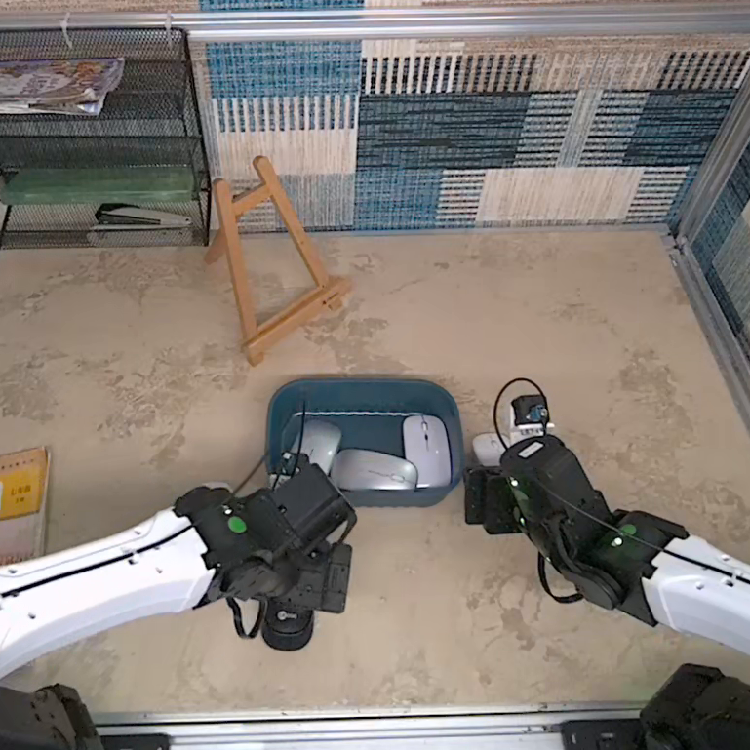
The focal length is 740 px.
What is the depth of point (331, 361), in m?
1.073
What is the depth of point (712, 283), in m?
1.204
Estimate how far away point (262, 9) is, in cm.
95.5
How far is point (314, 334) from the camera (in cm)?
110.7
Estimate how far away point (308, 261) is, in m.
1.070
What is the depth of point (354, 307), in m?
1.131
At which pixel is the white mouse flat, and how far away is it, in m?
(425, 436), 0.961 m
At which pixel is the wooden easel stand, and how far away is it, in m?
(331, 293), 1.088 m
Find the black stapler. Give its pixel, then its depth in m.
(109, 214), 1.107 m
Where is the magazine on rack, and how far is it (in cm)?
(66, 86), 88.8 cm
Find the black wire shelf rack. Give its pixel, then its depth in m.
(121, 171), 1.121 m
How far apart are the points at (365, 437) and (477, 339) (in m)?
0.248
